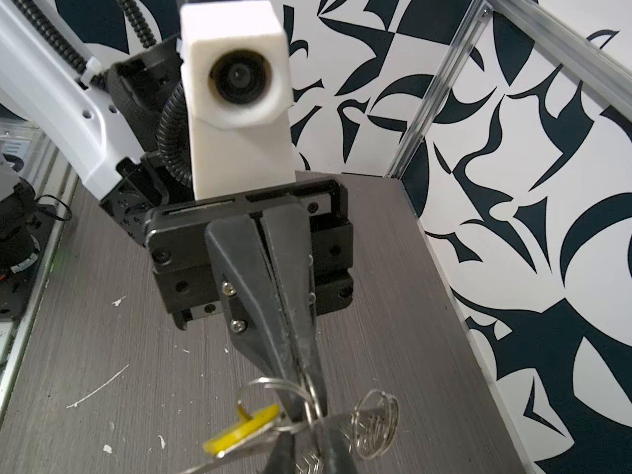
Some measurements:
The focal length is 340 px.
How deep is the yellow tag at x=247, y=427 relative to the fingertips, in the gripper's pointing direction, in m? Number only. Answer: 0.016
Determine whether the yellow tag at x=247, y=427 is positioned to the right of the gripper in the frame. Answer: Nope
